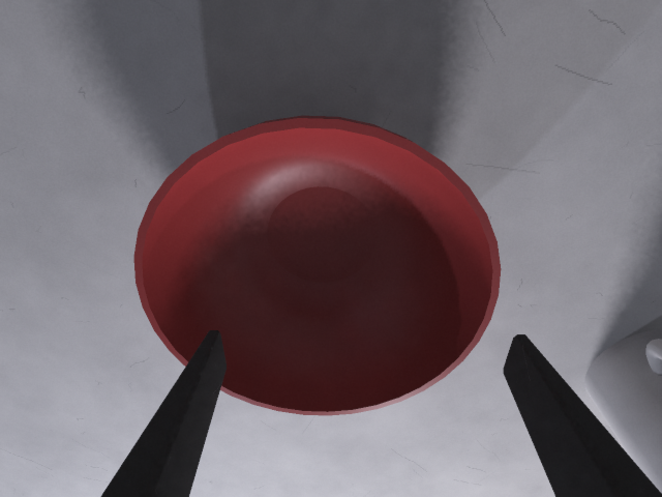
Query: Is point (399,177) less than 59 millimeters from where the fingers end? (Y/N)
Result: N.
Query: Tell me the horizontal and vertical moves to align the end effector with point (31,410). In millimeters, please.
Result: 229 millimeters left, 155 millimeters down.
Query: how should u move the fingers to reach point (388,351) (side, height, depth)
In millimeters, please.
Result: 18 millimeters right, 58 millimeters down, 58 millimeters forward.
